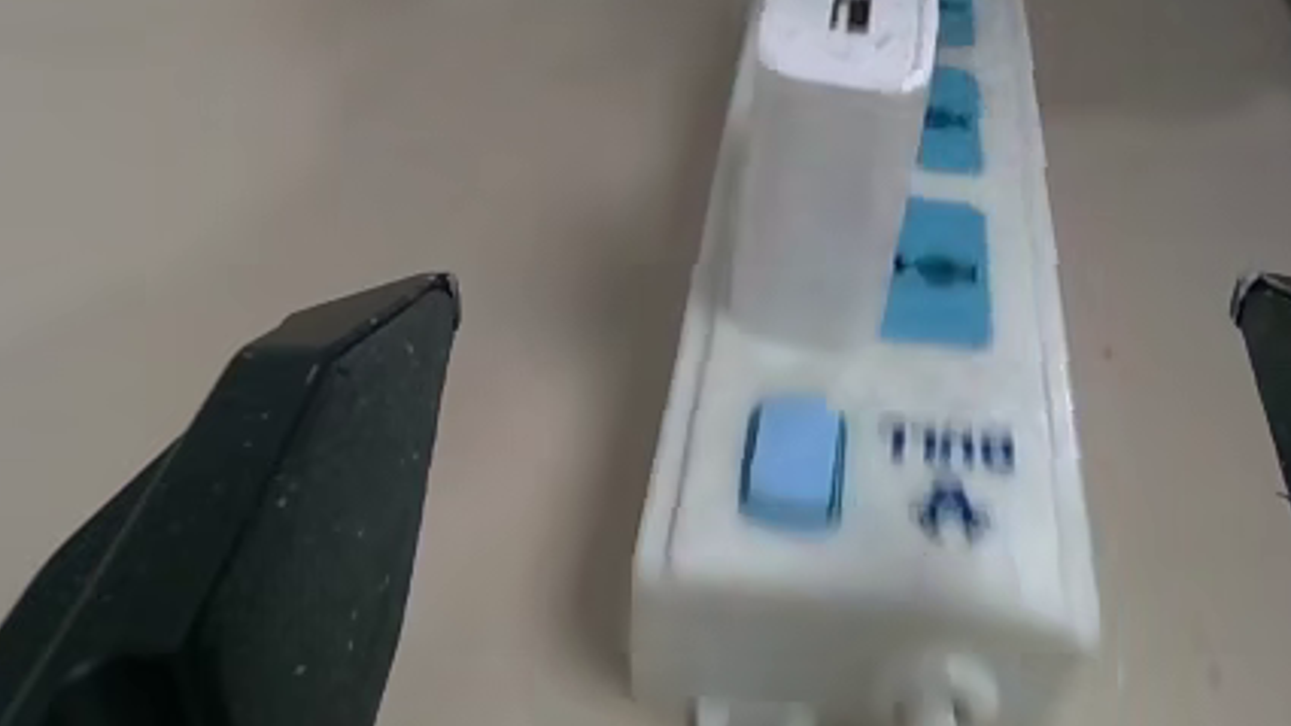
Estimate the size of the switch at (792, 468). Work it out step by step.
True size ≈ 1.8 cm
Opposite edges: (786, 531), (801, 395)
Size in the image = √((801 − 786)² + (531 − 395)²) = 137 px
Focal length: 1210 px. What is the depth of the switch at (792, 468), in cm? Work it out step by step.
Depth = focal length × true size / size in the image = 1210 × 1.8 / 137 = 15.9 cm
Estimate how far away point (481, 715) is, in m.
0.16
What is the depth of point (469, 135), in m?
0.25
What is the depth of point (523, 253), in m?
0.22
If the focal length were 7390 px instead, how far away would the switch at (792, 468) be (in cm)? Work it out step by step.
Depth = focal length × true size / size in the image = 7390 × 1.8 / 137 = 97.1 cm
